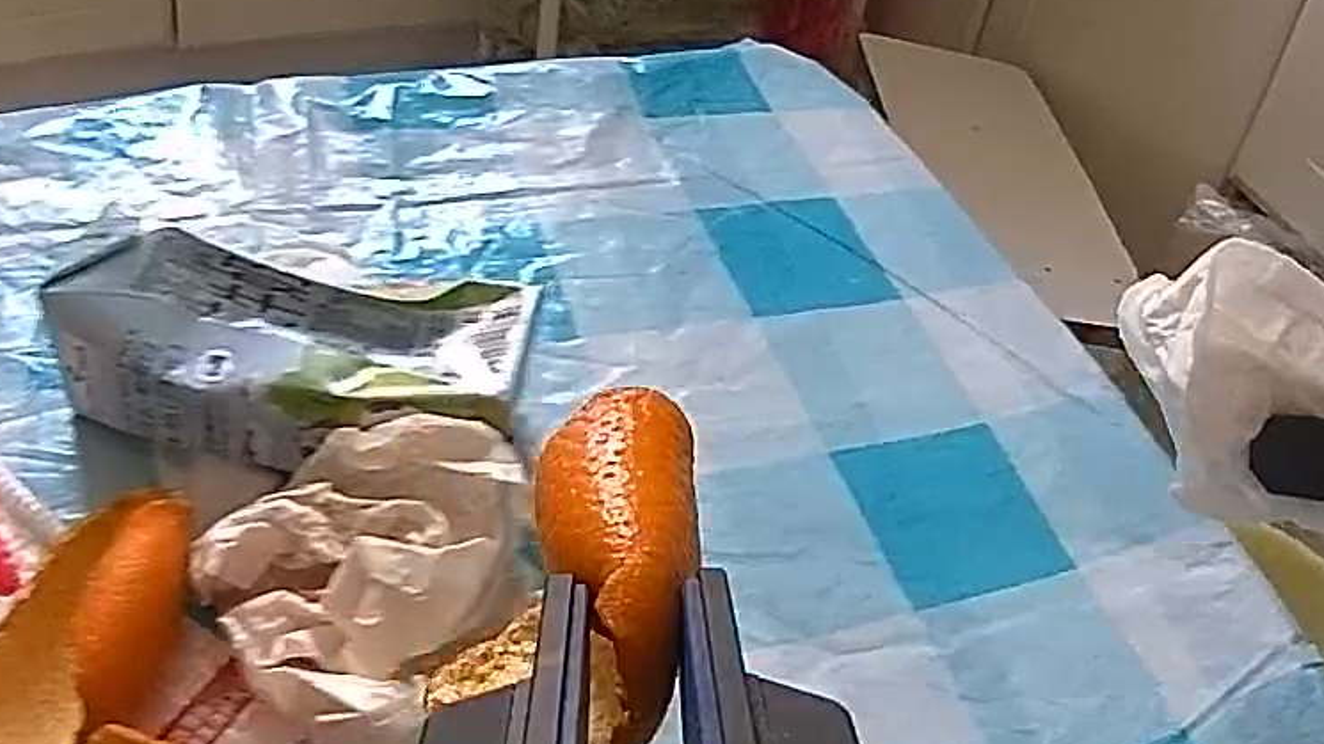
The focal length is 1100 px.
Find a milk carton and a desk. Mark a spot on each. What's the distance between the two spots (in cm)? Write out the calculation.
Milk carton: pixel (290, 359), depth ≈ 25.1 cm
Desk: pixel (912, 457), depth ≈ 30.6 cm
Offset across the image ≈ 16.4 cm
Depth offset = 30.6 - 25.1 = 5.5 cm
Distance = √(offset across the image² + depth offset²) = √(16.4² + 5.5²) = 17.3 cm
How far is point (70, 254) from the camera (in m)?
0.319
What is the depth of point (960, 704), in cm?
24.4
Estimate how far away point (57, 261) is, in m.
0.315
